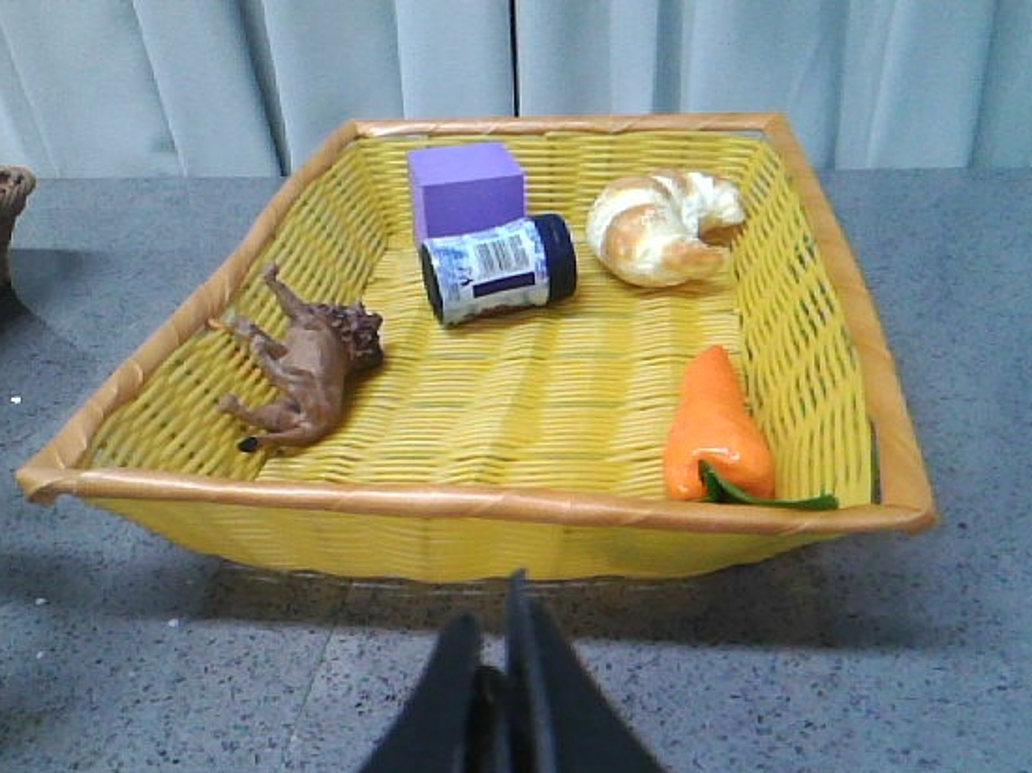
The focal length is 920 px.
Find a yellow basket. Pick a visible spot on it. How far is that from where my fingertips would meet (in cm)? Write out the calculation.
Where the fingertips would meet: pixel (507, 682), depth ≈ 11.7 cm
Yellow basket: pixel (496, 451), depth ≈ 40.7 cm
Ahead = object depth - fingertip depth = 40.7 - 11.7 = 29.0 cm
Right of the fingertips ≈ 0.3 cm
Down from the fingertips ≈ -2.2 cm
Total distance = sqrt(ahead^2 + right^2 + down^2) = sqrt(29.0^2 + 0.3^2 + (-2.2)^2) = 29.1 cm
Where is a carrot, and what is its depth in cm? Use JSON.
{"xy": [717, 432], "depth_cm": 34.4}
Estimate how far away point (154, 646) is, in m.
0.342
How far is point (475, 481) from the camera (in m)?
0.389
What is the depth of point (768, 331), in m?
0.447
